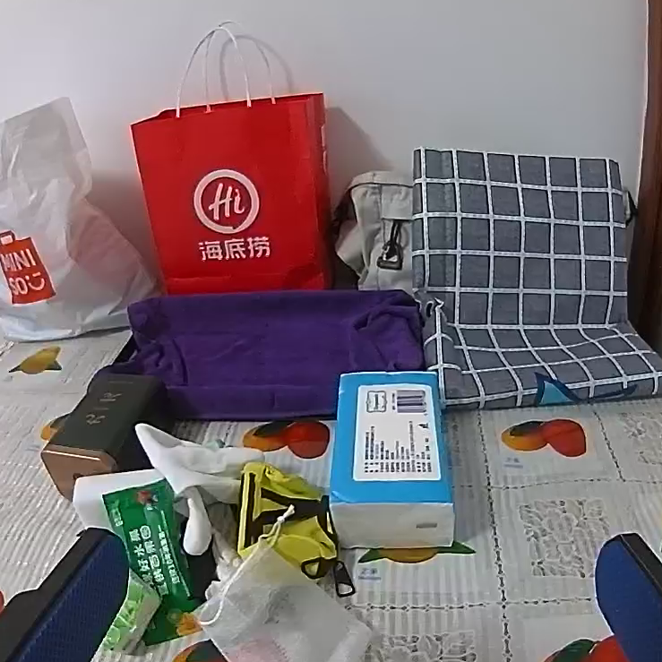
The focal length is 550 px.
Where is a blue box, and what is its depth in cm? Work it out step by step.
Location: (388, 460)
Opposite edges: (332, 459), (448, 459)
Span in pixels = 448 − 332 = 116 px
True span ≈ 8.8 cm
Distance = focal length × true span / span in pixels = 550 × 8.8 / 116 = 41.7 cm
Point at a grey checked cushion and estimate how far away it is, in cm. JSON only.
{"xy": [518, 242], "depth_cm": 61.9}
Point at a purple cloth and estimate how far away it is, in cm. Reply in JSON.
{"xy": [228, 355], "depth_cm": 64.1}
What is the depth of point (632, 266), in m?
0.783
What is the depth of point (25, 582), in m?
0.379
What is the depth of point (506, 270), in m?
0.623
